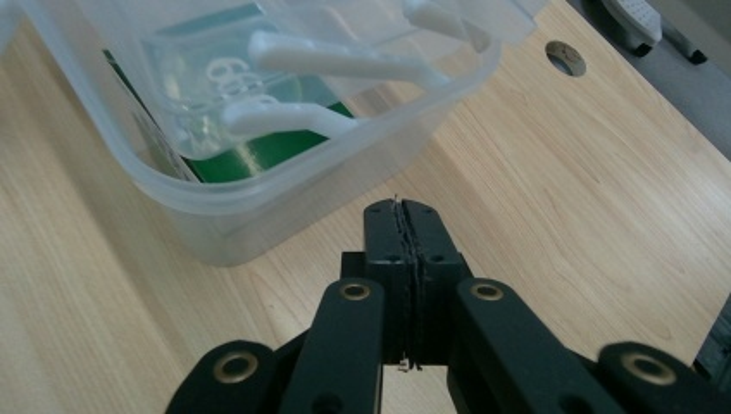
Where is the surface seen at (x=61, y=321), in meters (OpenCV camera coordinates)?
(-0.145, 0.055, 0.178)

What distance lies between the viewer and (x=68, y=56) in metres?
0.13

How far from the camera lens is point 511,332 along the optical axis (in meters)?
0.06

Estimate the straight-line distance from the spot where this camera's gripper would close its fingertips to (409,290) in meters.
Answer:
0.03

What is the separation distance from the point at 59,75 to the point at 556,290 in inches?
14.09

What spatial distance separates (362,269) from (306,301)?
13.7cm

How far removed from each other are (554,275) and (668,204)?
0.543 feet

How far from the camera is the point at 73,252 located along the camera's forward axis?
19.2cm

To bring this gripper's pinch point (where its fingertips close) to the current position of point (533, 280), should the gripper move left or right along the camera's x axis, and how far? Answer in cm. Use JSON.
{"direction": "right", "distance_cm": 11.3}

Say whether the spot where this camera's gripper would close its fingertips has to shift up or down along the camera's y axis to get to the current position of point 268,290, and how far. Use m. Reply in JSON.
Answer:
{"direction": "down", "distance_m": 0.039}

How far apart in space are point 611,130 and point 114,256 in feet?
1.39

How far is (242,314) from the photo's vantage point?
0.666 ft

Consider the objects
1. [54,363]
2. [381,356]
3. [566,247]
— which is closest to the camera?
[381,356]

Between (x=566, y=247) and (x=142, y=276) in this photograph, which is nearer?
(x=142, y=276)

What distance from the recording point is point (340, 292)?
73mm

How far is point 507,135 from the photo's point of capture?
0.32 m

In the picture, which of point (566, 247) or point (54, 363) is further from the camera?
point (566, 247)

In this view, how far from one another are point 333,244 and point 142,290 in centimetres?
10.7

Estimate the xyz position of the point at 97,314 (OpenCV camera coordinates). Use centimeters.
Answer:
(-13.2, 5.3, 18.4)

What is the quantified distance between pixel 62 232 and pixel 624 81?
1.693 ft

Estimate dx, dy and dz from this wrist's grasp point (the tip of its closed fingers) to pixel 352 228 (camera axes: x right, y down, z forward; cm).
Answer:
(-1.6, 0.5, 13.1)

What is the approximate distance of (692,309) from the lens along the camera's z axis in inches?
11.72

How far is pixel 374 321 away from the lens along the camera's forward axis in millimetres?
65

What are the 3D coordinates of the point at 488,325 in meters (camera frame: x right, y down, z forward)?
(0.021, 0.020, 0.063)

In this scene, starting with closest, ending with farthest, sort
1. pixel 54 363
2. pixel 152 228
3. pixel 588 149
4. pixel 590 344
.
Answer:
1. pixel 54 363
2. pixel 152 228
3. pixel 590 344
4. pixel 588 149

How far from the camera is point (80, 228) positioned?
0.648 ft

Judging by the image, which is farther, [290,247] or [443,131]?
[443,131]
